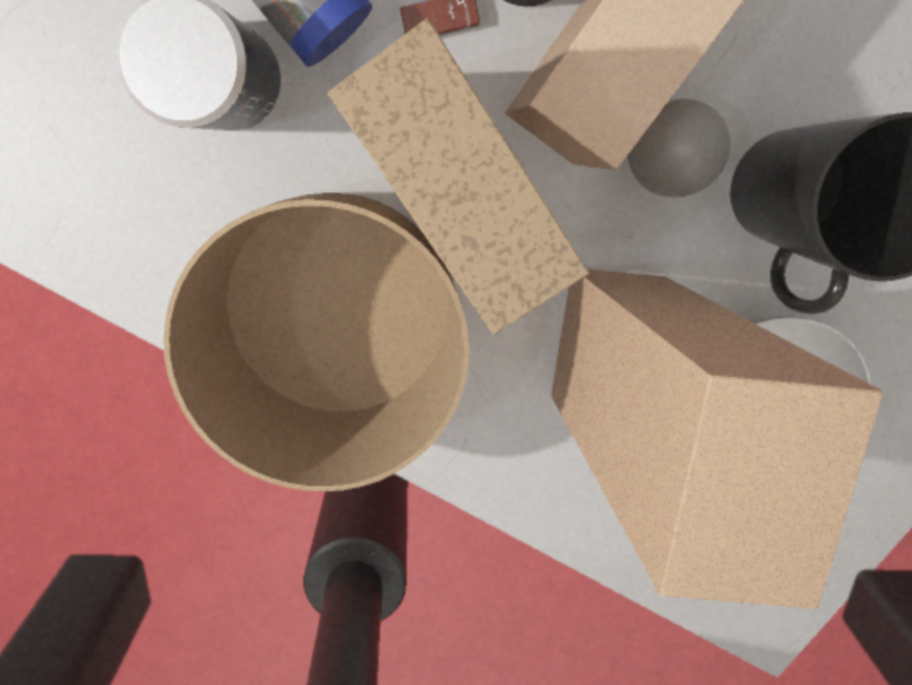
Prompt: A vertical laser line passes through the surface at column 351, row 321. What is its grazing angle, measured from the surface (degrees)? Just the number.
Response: 90

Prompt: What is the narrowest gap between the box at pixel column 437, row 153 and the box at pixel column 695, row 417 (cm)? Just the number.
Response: 6

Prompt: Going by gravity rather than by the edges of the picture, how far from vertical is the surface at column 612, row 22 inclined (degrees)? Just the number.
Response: 90

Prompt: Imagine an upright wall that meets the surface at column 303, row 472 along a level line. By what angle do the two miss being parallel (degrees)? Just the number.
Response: 0

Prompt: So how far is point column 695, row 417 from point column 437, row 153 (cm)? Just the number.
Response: 16

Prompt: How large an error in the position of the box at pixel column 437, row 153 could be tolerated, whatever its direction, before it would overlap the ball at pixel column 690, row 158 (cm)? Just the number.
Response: 9

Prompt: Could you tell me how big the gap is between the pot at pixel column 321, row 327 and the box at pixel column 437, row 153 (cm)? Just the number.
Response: 1

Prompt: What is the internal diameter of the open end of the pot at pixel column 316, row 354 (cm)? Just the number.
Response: 18

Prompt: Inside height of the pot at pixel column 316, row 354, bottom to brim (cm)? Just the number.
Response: 11

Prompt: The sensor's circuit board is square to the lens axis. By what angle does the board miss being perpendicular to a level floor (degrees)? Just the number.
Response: 72

